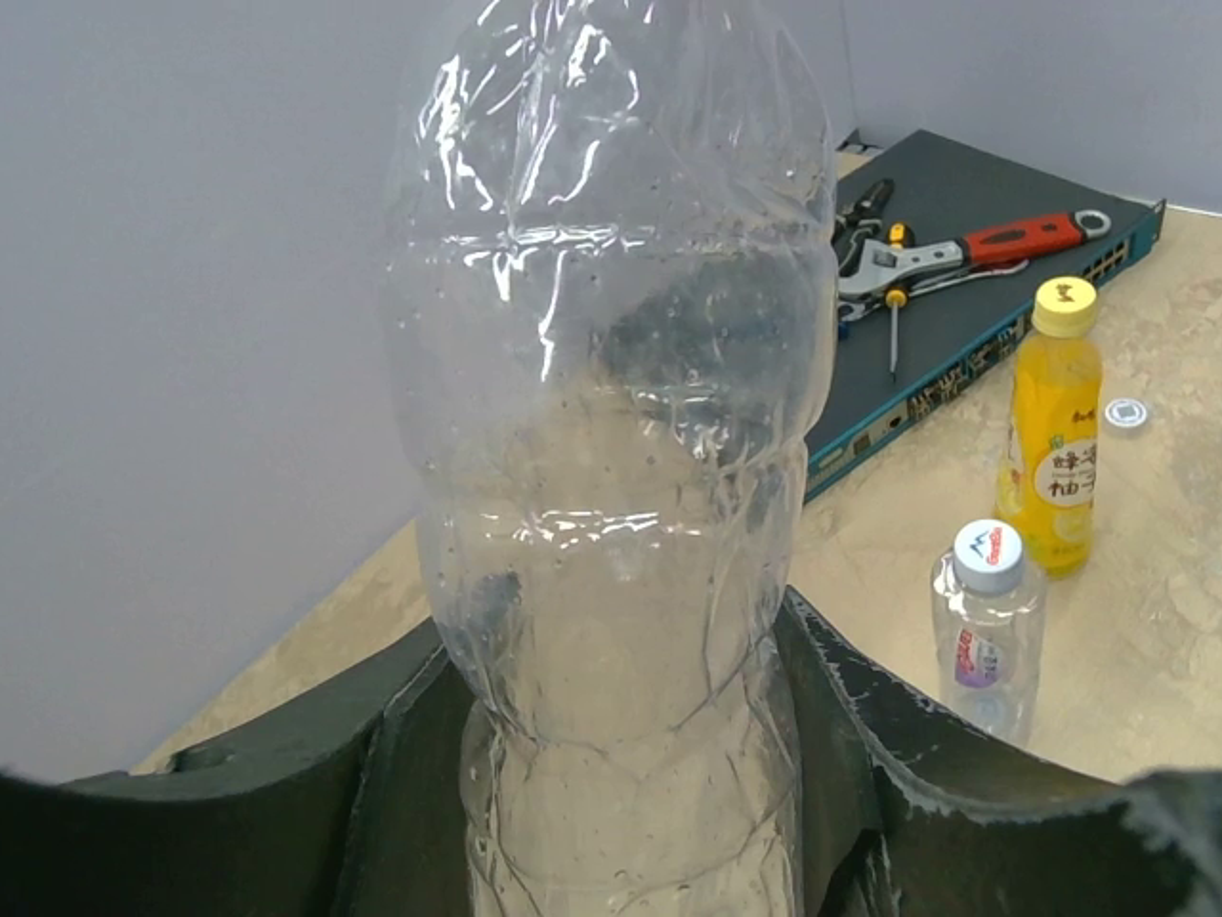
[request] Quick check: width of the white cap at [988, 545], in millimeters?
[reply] Approx. 30 mm
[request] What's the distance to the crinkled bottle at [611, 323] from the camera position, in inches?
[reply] Approx. 3 in
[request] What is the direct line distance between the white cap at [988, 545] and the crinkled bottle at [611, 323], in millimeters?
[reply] Approx. 349 mm
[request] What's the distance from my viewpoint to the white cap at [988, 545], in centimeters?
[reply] Approx. 39 cm
